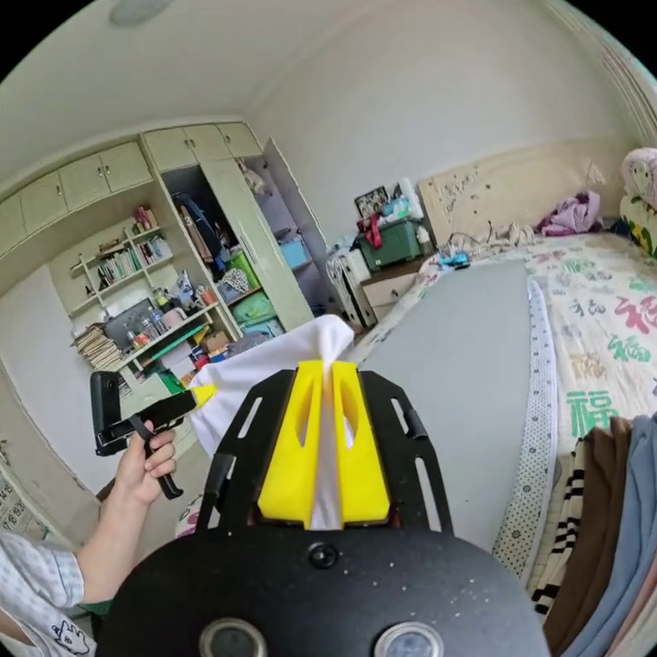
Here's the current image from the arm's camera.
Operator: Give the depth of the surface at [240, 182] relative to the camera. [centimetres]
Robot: 300.0 centimetres
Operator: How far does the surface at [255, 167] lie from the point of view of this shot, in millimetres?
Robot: 3260 millimetres
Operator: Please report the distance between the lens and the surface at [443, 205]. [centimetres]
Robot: 219.9 centimetres
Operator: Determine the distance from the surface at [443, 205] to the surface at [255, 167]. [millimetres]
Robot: 2739 millimetres
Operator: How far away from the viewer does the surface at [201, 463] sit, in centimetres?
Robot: 186.0 centimetres
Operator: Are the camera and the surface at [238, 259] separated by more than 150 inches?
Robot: no
